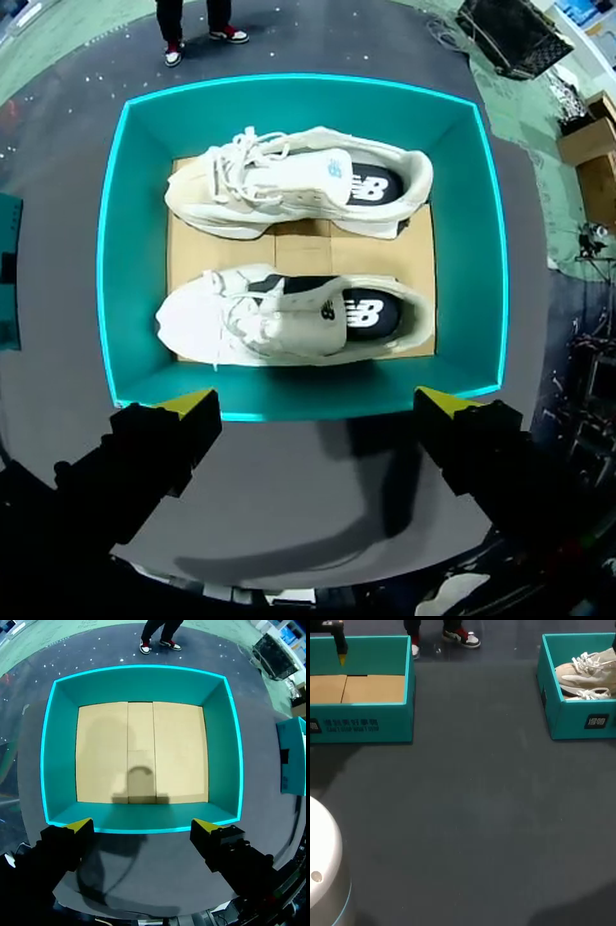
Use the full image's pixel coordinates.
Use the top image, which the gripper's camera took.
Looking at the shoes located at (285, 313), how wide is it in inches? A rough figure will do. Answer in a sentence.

I'd estimate 3 inches.

